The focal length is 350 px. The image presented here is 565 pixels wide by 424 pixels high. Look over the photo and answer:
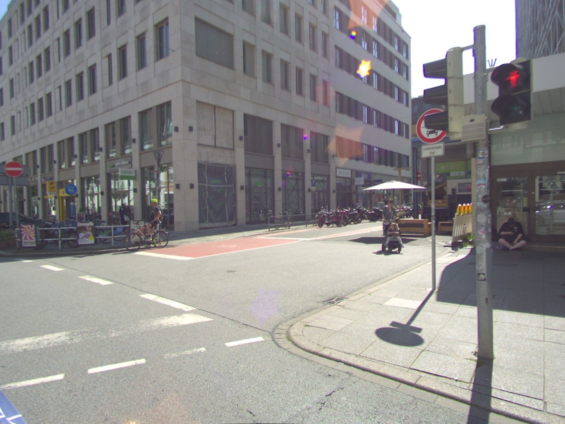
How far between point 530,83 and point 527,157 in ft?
31.6

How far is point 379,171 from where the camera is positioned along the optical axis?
43870mm

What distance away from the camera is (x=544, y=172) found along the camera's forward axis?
430 inches

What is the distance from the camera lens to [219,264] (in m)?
9.61

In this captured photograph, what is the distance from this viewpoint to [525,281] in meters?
6.83

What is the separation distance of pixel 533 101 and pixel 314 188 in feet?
93.0

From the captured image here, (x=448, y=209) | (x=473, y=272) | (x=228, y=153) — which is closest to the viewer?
(x=473, y=272)

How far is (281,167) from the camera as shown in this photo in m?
27.8

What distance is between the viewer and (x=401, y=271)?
27.0 ft

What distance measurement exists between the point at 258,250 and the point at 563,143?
9.72m

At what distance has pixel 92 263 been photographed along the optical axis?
409 inches

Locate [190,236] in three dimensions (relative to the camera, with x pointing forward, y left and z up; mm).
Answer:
(18121, 4818, -1242)

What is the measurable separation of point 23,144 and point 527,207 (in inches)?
1837

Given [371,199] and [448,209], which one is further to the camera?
[371,199]

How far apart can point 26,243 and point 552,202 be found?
63.7 ft

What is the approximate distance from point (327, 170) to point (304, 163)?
3793 mm

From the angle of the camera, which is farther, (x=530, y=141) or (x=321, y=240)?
(x=321, y=240)

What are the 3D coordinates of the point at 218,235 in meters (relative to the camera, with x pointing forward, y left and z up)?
(18.96, 3.49, -1.23)

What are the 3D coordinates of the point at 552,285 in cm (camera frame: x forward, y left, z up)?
(637, -468, -124)

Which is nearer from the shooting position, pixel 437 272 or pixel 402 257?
pixel 437 272

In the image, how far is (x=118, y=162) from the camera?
25.0 metres

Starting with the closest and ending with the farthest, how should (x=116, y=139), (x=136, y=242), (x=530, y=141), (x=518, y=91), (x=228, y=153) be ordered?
(x=518, y=91), (x=530, y=141), (x=136, y=242), (x=228, y=153), (x=116, y=139)

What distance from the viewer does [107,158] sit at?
2663 cm
